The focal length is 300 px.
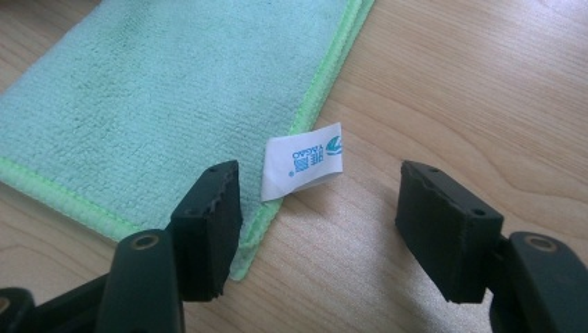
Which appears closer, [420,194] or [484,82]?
[420,194]

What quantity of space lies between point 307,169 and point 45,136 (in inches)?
4.08

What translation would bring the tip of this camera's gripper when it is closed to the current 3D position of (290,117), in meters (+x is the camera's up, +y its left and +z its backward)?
(0.025, 0.010, -0.002)

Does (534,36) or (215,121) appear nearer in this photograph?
(215,121)

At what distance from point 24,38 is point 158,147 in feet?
0.395

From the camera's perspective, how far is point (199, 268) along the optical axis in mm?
66

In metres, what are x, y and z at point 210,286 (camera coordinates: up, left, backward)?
(-0.027, 0.019, -0.067)

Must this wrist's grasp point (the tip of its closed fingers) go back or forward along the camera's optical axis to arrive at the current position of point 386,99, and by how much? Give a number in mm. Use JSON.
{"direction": "forward", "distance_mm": 20}

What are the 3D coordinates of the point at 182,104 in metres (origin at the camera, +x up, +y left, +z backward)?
(0.024, 0.043, -0.116)

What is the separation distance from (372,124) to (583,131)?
8.5 centimetres

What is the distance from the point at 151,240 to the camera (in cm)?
6.3

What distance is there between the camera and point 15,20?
0.530 feet

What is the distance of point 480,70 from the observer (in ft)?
0.449

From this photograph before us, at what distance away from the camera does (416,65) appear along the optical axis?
0.457 feet

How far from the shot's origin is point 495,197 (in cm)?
11.2

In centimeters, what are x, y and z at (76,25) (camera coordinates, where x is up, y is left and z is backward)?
(7.0, 10.7, -14.8)

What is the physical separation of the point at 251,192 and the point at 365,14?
0.112 metres

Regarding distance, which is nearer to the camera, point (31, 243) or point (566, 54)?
point (31, 243)

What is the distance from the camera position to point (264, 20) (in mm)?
140

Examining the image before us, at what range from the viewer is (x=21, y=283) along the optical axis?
104mm

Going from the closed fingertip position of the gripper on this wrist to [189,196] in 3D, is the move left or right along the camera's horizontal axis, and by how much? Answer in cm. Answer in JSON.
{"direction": "left", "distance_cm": 3.4}

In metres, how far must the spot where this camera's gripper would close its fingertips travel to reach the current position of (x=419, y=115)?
0.055

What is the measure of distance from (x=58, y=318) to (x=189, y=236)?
2.7 cm

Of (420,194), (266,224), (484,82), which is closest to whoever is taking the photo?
(420,194)

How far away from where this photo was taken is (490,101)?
13.0cm

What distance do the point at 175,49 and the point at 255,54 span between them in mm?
36

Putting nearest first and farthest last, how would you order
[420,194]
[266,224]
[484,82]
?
[420,194]
[266,224]
[484,82]
